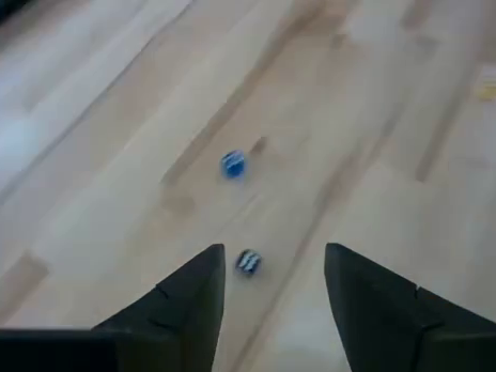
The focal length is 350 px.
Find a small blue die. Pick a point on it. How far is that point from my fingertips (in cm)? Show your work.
Where the fingertips would meet: at (278, 256), depth ≈ 11.0 cm
Small blue die: at (233, 164), depth ≈ 26.6 cm
Ahead = object depth - fingertip depth = 26.6 - 11.0 = 15.6 cm
Right of the fingertips ≈ -2.0 cm
Down from the fingertips ≈ -4.3 cm
Distance = √(ahead² + right² + down²) = √(15.6² + (-2.0)² + (-4.3)²) = 16.3 cm
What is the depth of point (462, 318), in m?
0.06
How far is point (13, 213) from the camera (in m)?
0.26
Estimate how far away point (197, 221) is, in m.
0.26
